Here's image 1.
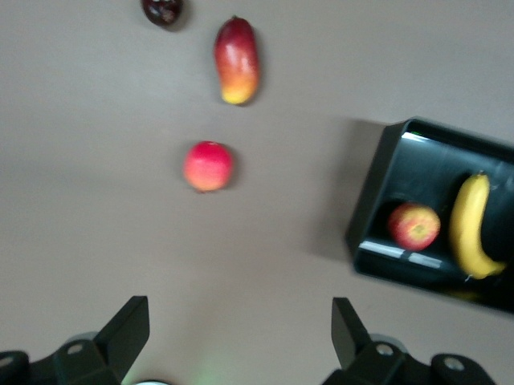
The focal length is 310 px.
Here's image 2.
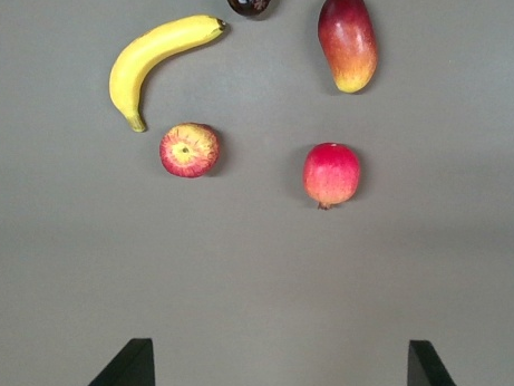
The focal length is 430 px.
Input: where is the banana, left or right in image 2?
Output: left
